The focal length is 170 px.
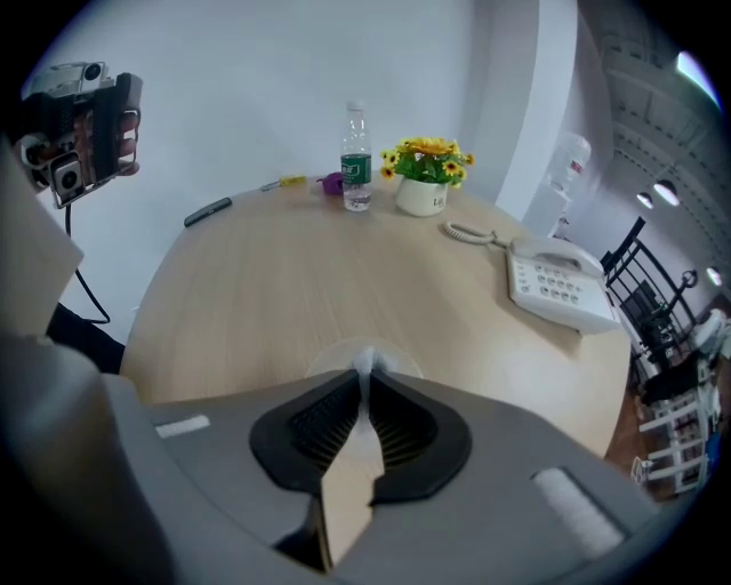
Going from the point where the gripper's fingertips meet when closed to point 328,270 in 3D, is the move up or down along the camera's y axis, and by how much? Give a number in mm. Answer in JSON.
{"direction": "up", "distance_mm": 81}

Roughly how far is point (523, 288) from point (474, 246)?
13.6 centimetres

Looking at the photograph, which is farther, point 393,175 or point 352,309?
point 393,175

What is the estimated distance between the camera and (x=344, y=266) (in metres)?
0.260

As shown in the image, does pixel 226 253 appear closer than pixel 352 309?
No

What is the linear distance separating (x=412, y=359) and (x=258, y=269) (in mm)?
264

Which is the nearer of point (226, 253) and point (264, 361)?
point (264, 361)

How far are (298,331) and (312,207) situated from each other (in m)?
0.339

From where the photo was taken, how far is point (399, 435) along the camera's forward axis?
0.081 metres

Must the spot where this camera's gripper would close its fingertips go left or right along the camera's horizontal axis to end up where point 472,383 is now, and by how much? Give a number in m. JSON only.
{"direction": "right", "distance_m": 0.117}

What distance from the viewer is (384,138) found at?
0.574 m

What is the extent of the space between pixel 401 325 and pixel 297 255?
203mm

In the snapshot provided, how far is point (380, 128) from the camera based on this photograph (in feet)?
1.767

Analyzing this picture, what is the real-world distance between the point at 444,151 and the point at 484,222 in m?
0.217

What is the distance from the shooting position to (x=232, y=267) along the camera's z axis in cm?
25.6

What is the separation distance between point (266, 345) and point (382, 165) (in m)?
0.797

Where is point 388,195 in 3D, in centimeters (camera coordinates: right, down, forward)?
(6.3, -26.7, 45.8)

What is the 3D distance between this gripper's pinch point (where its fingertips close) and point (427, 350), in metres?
0.102

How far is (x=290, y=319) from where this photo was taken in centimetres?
19.8

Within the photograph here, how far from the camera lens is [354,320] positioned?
20.0 cm

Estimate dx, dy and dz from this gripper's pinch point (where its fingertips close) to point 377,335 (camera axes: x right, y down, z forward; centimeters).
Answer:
(1.9, -0.1, 8.2)

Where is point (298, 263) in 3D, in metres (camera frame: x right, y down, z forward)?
(-0.109, -0.041, 0.264)

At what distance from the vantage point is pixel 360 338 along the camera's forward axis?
185 mm

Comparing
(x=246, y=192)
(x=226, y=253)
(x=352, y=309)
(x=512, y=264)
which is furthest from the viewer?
(x=246, y=192)

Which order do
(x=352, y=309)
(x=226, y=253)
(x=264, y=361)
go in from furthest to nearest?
1. (x=226, y=253)
2. (x=352, y=309)
3. (x=264, y=361)

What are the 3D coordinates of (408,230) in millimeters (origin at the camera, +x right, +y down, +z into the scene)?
(84, -119, 335)

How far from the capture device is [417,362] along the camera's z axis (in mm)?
167
